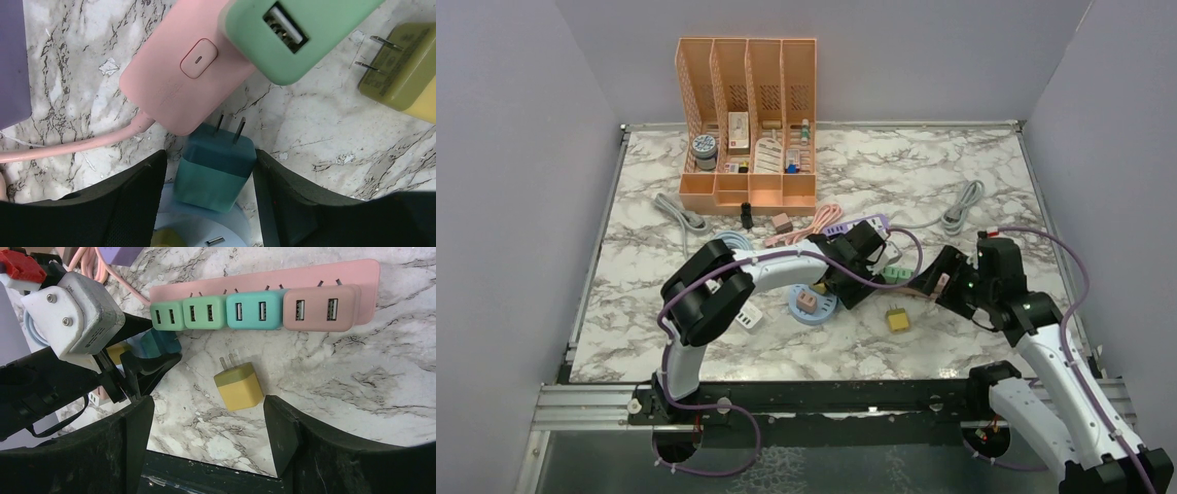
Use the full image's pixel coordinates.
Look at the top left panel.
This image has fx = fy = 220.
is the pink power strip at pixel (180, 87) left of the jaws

yes

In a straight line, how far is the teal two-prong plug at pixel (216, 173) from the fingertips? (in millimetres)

25

